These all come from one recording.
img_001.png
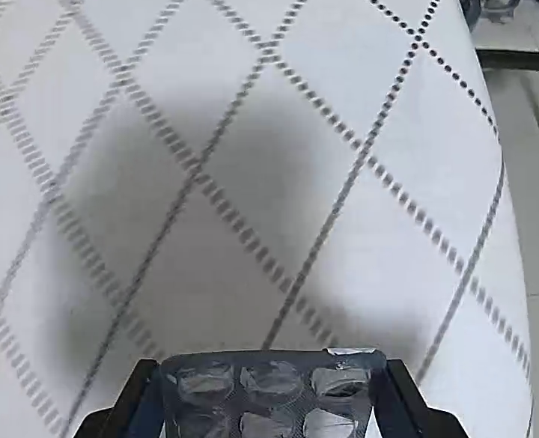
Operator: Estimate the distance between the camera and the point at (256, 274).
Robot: Looks like 0.169 m.
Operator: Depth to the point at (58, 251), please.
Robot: Depth: 0.177 m.
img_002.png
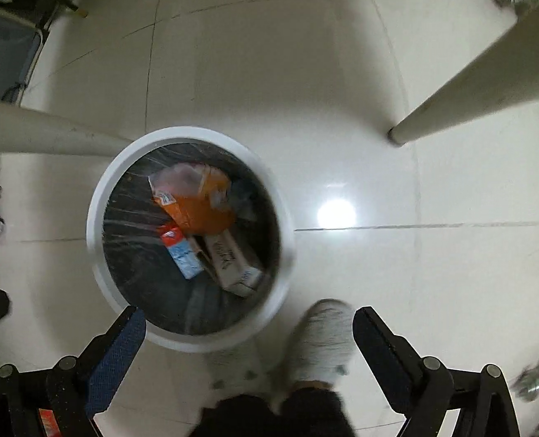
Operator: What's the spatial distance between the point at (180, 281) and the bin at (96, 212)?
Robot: Around 0.172 m.
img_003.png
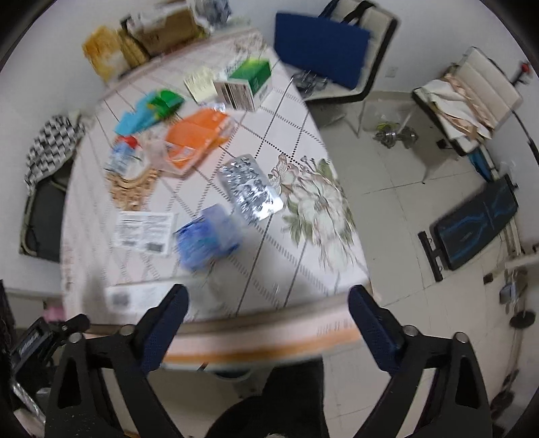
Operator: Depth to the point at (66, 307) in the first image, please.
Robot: Its depth is about 0.172 m.
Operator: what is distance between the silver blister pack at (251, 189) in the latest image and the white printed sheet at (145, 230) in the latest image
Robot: My estimate is 0.197 m.
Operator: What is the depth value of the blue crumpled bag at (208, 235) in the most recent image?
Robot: Its depth is about 0.282 m.
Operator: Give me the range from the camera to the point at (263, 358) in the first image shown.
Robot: It's about 0.118 m away.
